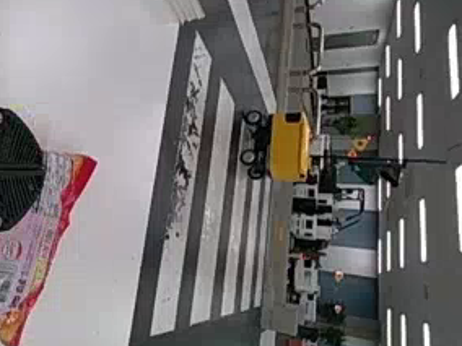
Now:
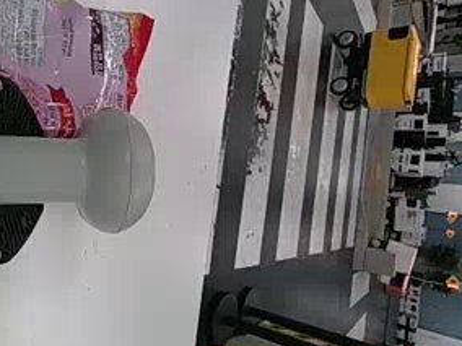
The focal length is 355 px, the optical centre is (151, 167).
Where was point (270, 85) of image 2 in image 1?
[189, 155]
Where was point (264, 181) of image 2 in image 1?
[181, 245]
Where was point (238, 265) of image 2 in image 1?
[154, 332]
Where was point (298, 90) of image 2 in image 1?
[213, 159]
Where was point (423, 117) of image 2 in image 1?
[315, 187]
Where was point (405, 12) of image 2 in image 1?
[298, 98]
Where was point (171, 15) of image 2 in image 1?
[110, 125]
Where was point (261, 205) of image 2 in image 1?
[177, 269]
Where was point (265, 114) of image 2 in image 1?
[184, 181]
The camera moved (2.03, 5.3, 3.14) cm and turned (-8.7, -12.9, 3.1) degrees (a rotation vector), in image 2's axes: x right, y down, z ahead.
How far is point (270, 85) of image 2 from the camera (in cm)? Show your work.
Match in image 1: (189, 155)
Lens distortion: small
Without the rotation = (189, 155) rotated by (8.7, 12.9, -3.1) degrees = (273, 94)
Disparity in y = 94 - 85 = 9 px, too small to triangulate
Depth by eye ≈ 250.4 cm
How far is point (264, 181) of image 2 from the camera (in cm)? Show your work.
Match in image 1: (181, 245)
Lens distortion: small
Without the rotation = (181, 245) rotated by (8.7, 12.9, -3.1) degrees = (266, 188)
Disparity in y = 188 - 181 = 7 px, too small to triangulate
Depth by eye ≈ 253.6 cm
